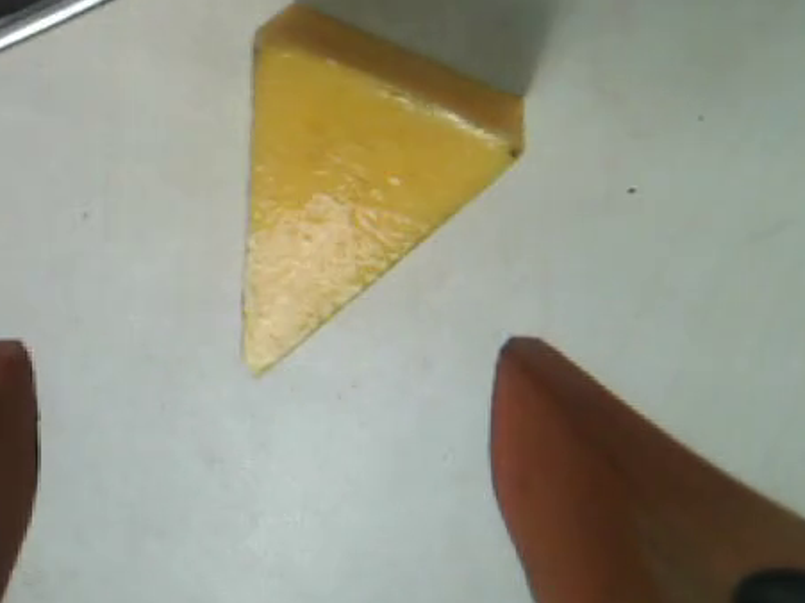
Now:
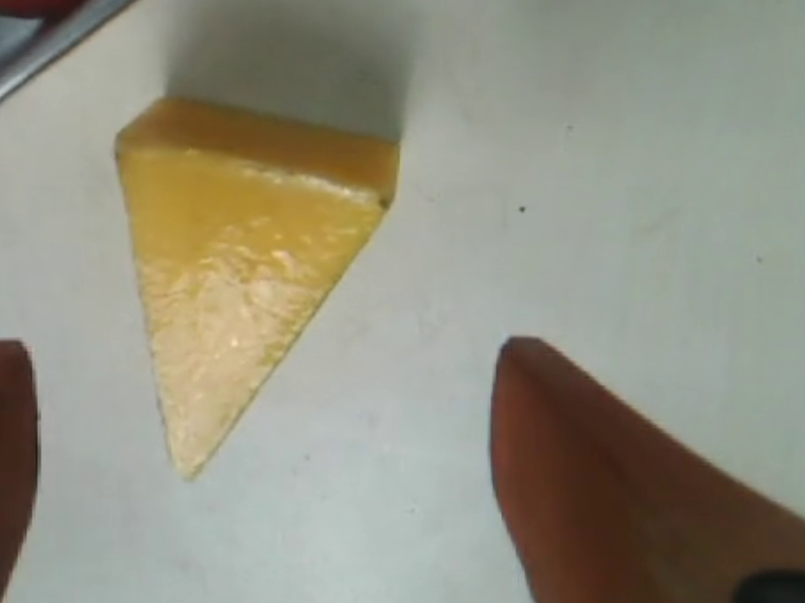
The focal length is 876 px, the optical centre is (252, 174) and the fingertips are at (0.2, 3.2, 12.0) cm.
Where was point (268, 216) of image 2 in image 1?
[394, 141]
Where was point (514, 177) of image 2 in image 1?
[632, 157]
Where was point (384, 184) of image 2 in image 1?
[514, 134]
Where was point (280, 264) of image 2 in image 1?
[393, 191]
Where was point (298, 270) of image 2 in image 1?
[410, 200]
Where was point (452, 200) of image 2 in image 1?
[566, 166]
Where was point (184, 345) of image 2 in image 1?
[281, 248]
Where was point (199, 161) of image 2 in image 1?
[336, 73]
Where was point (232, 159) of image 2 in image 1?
[370, 78]
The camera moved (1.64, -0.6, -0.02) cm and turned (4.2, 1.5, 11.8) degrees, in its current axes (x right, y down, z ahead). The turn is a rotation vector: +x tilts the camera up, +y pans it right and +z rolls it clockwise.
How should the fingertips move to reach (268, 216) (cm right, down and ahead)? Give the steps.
In image 1: (394, 141)
Lens distortion: small
With the camera's turn undone = (394, 141) rotated by (-4.2, -1.5, -11.8) degrees = (367, 179)
Shift in x = 367 - 268 = 99 px
Pixels from centre = 367 - 252 = 115 px
Depth = (focal length * move right - pixels from centre * move ahead) / shift = (876 * 1.64 - 115 * (-0.02)) / 99 = (1436.64 - (-2.3)) / 99 = 1438.94 / 99 = 14.5 cm
Right of the camera = (x - centre x) * depth / focal length = (268 - 252) * 14.5 / 876 = 0.3 cm
Down from the camera = (y - centre y) * depth / focal length = (216 - 174) * 14.5 / 876 = 0.7 cm
From the fingertips = (right, down, depth) - fingertips = (0.3, 0.7, 14.5) - (0.2, 3.2, 12.0) = (0.1, -2.5, 2.5) cm
Is that point where the fingertips would close? no
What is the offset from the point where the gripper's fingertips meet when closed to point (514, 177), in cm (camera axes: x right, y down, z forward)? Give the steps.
In image 1: (632, 157)
Lens distortion: small
With the camera's turn undone = (632, 157) rotated by (-4.2, -1.5, -11.8) degrees = (600, 147)
Shift in x = 600 - 514 = 86 px
Pixels from centre = 600 - 252 = 348 px
Depth = (focal length * move right - pixels from centre * move ahead) / shift = (876 * 1.64 - 348 * (-0.02)) / 86 = (1436.64 - (-6.96)) / 86 = 1443.6 / 86 = 16.8 cm
Right of the camera = (x - centre x) * depth / focal length = (514 - 252) * 16.8 / 876 = 5.0 cm
Down from the camera = (y - centre y) * depth / focal length = (177 - 174) * 16.8 / 876 = 0.1 cm
From the fingertips = (right, down, depth) - fingertips = (5.0, 0.1, 16.8) - (0.2, 3.2, 12.0) = (4.8, -3.1, 4.8) cm
Is that point where the fingertips would close? no
